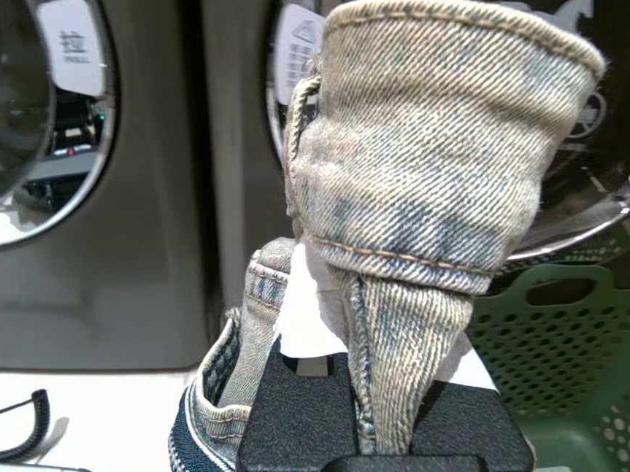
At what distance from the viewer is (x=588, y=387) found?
2.554 ft

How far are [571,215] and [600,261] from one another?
89 mm

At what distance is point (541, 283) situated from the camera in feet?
2.071

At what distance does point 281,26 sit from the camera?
1.553 feet

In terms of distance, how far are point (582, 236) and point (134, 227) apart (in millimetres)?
588

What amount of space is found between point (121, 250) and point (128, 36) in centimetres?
29.9

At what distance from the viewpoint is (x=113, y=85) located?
1.753ft

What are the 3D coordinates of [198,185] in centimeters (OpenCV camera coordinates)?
(-16.3, -6.9, 65.3)

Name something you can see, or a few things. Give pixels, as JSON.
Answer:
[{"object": "denim garment", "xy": [430, 142]}]

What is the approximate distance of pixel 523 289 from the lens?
0.634 m

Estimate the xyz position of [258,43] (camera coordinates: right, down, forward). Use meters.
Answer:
(-0.060, -0.197, 0.488)

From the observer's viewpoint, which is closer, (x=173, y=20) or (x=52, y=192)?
(x=173, y=20)

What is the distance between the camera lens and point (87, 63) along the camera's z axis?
0.516m

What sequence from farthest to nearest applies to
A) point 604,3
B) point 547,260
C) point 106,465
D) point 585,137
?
point 106,465, point 547,260, point 585,137, point 604,3

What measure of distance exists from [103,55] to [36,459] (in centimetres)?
61.3

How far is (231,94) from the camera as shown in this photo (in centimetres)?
53.2

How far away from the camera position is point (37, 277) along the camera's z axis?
0.694 m

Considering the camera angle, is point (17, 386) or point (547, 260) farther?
point (17, 386)
